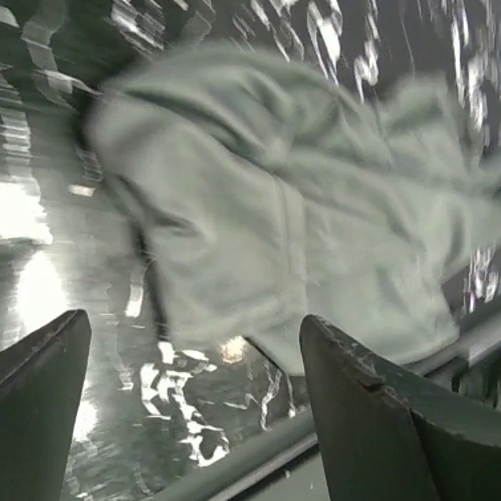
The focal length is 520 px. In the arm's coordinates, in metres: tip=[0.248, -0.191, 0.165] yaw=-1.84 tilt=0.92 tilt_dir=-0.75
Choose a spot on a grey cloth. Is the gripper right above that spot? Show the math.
Grey cloth: at (286, 198)
Spot straight below the gripper: (50, 274)
Error right in the image ≈ 0.132 m
Error up in the image ≈ 0.044 m
Image right, in the arm's axes = (cos(yaw), sin(yaw)) = (cos(-1.84), sin(-1.84)) = (-0.266, -0.964)
Image up, in the arm's axes = (-sin(yaw), cos(yaw)) = (0.964, -0.266)
Move = error right × image right + error up × image up = 0.132 × (-0.266, -0.964) + 0.044 × (0.964, -0.266) = (0.007, -0.139) m
New position = tip + move = (0.248, -0.191) + (0.007, -0.139) = (0.255, -0.330) m
Length of the move = √(0.007² + (-0.139)²) = 0.139 m
Lined up (within 0.02 m)? 0.139 ≥ 0.02, so no
